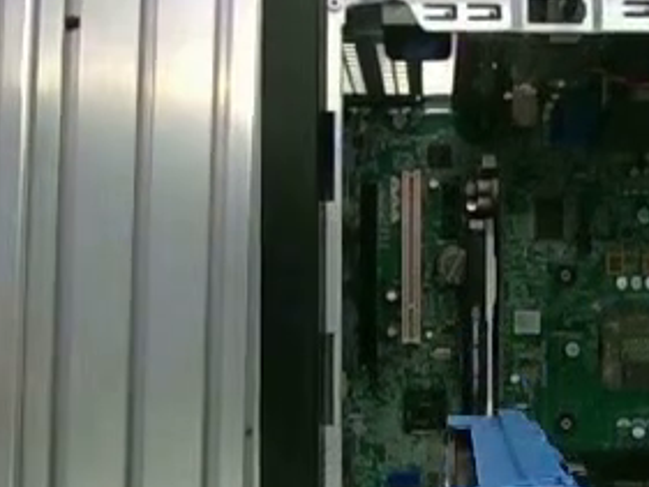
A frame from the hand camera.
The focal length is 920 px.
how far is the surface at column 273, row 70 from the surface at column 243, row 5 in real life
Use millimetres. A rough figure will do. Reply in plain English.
Best guess: 201 mm.
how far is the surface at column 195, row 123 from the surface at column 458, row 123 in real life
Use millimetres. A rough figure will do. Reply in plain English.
Best guess: 140 mm.
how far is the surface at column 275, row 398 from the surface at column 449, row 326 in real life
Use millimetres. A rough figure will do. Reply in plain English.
Best guess: 169 mm.
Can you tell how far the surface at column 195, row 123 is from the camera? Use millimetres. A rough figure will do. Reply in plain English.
The camera is 501 mm from the surface at column 195, row 123.
